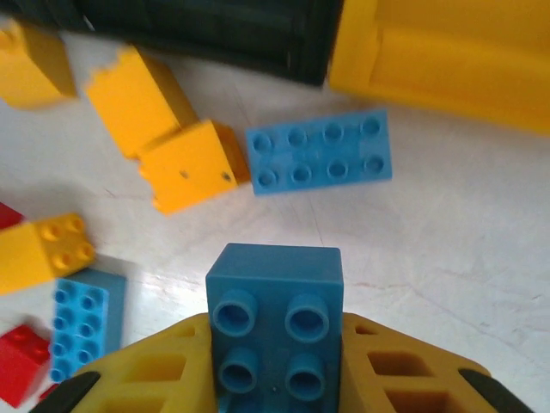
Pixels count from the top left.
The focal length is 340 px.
### Down or up in the picture: which way must the small blue brick at (321,152) go to end up at the yellow brick at (40,251)?
a. down
b. up
a.

### If the fingers spread to 2 cm, is the small blue brick at (321,152) narrow enough for them?
a. No
b. Yes
a.

### Which direction, right or left, gets the small blue brick at (321,152) over to the yellow brick at (40,251)?
a. left
b. right
a.

### The small blue brick at (321,152) doesn't move. Which way, right or left, does the small blue lego at (88,297) need to travel in the image to reach it?
a. left
b. right
b.

### Starting at the small blue brick at (321,152) in the picture, would you move down or up to reach the small blue lego at (88,297)?
a. up
b. down
b.

